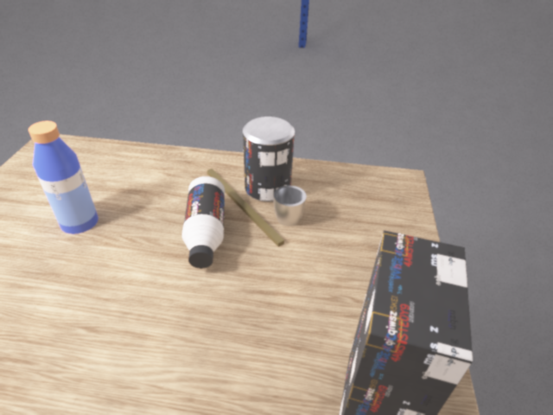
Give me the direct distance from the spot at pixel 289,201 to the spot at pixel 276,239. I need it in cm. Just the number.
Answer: 7
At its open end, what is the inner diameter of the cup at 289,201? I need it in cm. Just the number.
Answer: 4
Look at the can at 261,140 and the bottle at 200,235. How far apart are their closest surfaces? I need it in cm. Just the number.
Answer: 4
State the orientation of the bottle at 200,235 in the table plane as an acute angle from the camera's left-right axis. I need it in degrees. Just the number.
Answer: 86
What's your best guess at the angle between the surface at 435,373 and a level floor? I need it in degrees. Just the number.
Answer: 90
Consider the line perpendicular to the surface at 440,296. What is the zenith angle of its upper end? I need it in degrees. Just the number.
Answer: 0
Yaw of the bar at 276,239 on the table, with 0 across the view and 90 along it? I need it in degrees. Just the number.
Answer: 54
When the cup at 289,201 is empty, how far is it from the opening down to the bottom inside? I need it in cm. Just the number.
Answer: 4
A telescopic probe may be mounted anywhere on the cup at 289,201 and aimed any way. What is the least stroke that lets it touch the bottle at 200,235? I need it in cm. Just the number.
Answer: 7
